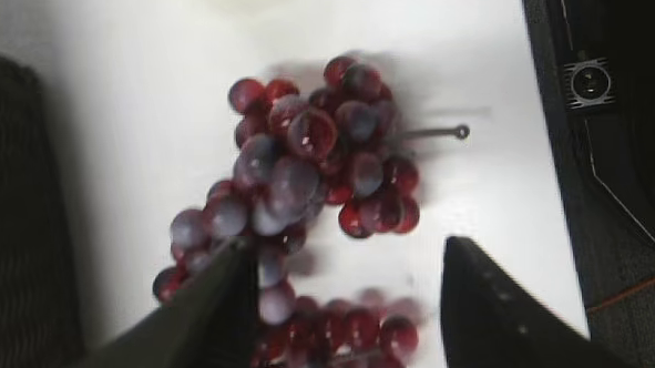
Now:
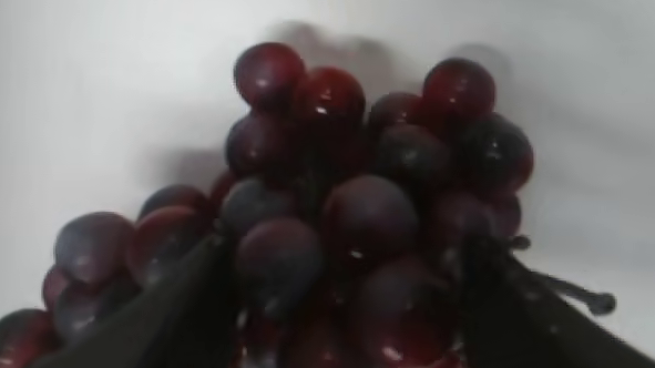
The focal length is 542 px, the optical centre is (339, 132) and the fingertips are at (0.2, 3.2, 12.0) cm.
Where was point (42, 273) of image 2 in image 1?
[168, 248]
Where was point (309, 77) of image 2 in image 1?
[266, 88]
